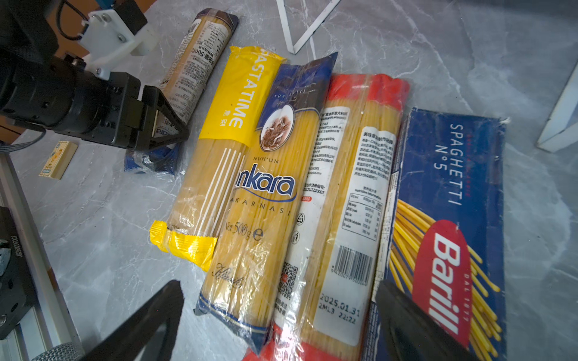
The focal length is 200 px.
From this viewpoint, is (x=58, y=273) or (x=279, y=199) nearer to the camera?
(x=279, y=199)

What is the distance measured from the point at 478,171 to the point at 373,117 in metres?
0.089

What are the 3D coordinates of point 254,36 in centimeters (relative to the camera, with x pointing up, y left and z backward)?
(21.4, 4.5, -33.6)

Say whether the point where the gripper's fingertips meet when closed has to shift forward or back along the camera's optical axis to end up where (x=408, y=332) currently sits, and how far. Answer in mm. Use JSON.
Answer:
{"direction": "back", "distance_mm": 20}

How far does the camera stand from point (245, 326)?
0.147 metres

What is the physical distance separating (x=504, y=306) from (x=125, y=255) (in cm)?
34.8

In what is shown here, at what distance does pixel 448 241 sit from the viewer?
0.136 meters

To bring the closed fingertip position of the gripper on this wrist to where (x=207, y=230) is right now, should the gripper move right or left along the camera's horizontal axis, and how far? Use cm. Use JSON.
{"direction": "left", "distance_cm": 6.9}

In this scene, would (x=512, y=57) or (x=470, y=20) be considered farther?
(x=470, y=20)

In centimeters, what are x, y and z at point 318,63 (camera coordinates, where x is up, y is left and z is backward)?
(11.7, -4.1, -22.8)

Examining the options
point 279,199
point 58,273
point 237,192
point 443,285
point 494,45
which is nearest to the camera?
point 443,285

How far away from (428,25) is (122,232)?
459mm

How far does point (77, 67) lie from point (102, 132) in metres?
0.057

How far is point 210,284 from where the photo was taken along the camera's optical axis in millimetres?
170

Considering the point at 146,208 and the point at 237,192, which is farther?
the point at 146,208

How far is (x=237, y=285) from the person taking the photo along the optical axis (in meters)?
0.160

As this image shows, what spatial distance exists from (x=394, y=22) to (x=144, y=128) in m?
0.333

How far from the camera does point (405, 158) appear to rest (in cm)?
17.0

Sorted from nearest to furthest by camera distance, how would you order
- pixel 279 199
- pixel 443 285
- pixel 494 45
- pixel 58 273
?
1. pixel 443 285
2. pixel 279 199
3. pixel 494 45
4. pixel 58 273

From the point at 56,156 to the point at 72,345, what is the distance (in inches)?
10.79

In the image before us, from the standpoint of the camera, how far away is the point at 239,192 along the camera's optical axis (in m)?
0.198

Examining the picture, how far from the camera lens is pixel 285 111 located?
215 millimetres

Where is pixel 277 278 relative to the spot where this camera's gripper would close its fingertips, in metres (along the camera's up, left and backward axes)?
(-0.027, 0.003, -0.068)

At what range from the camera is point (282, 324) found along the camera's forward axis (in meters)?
0.151

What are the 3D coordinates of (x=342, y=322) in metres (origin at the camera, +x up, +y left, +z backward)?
(-0.099, -0.043, -0.145)

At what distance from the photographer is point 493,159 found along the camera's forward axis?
0.510ft

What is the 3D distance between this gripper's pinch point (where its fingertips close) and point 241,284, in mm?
79
